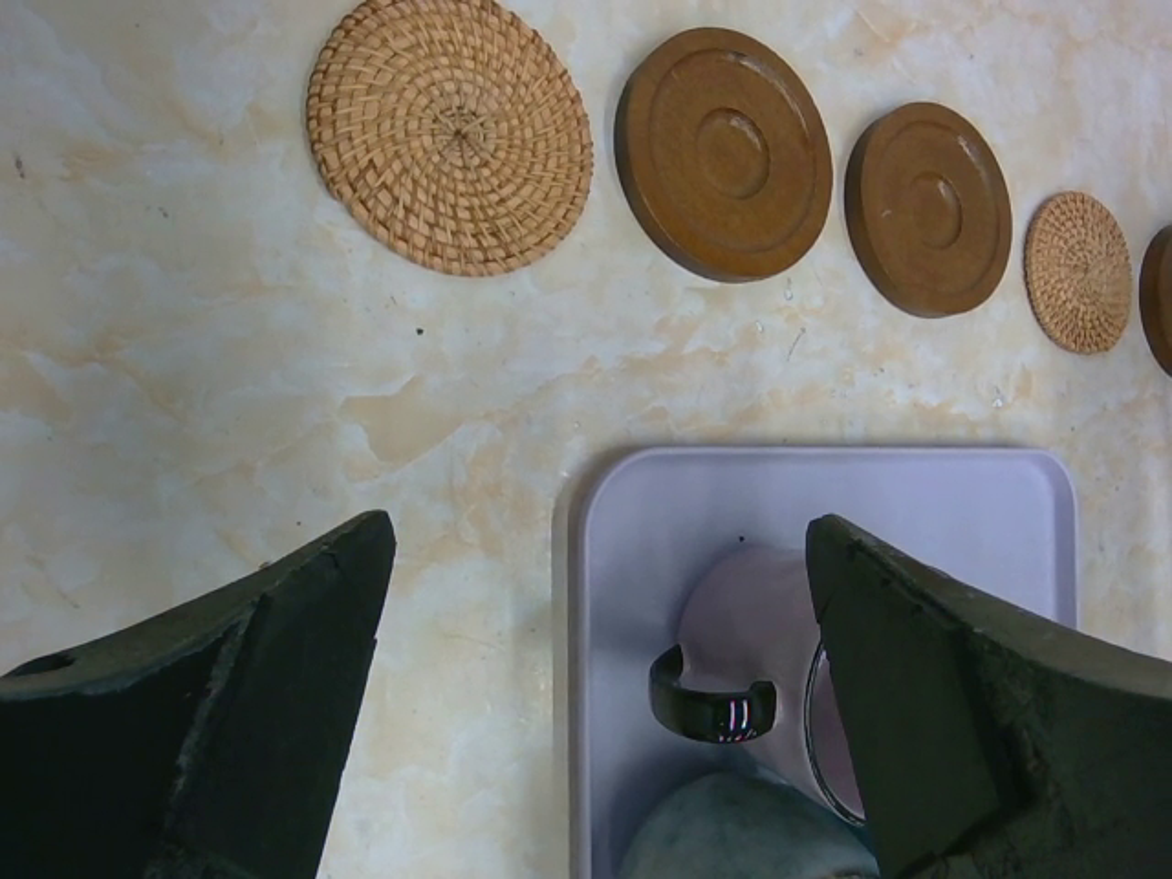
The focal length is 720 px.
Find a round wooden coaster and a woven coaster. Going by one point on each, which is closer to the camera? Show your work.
Round wooden coaster: pixel (722, 151), depth ~ 30.9 cm
Woven coaster: pixel (449, 129), depth ~ 26.0 cm
Comparison: 26.0 < 30.9
Answer: woven coaster
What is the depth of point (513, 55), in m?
0.272
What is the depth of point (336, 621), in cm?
12.0
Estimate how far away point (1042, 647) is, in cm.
7.9
